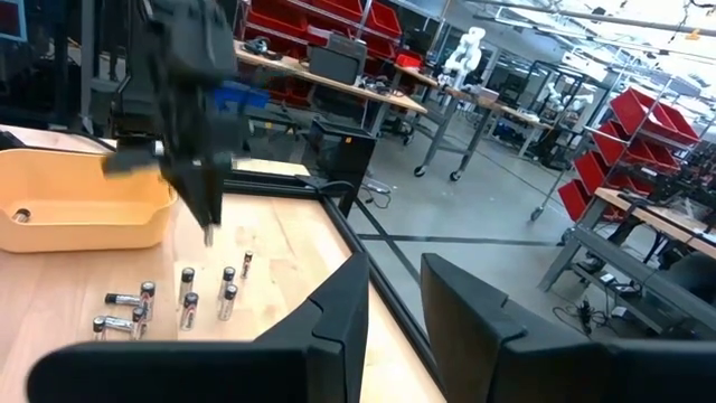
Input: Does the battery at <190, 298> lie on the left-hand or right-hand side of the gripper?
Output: left
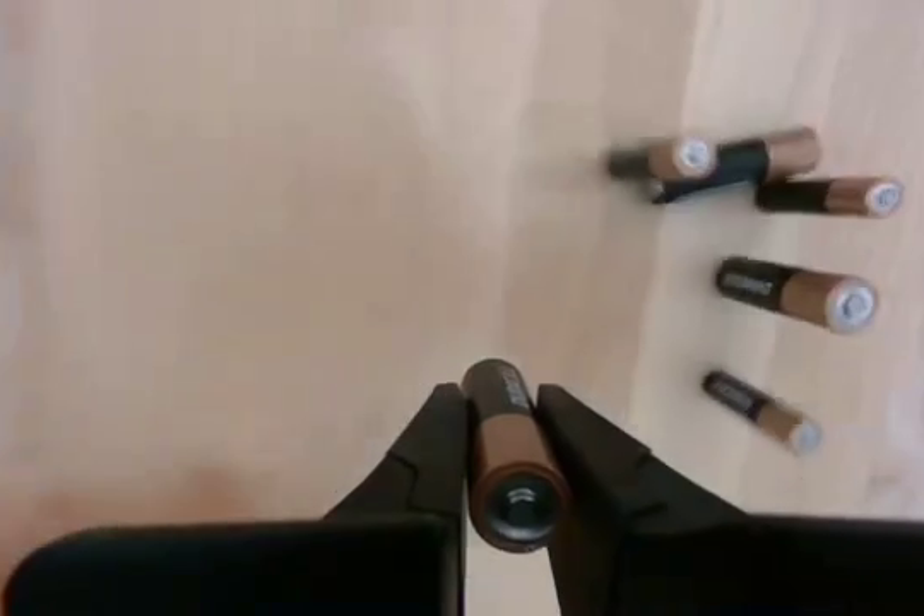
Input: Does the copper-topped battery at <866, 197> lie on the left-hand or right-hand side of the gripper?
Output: right
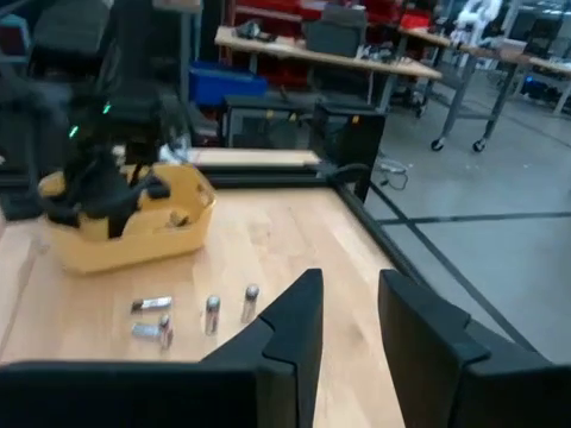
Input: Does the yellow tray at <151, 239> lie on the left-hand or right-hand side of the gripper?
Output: left
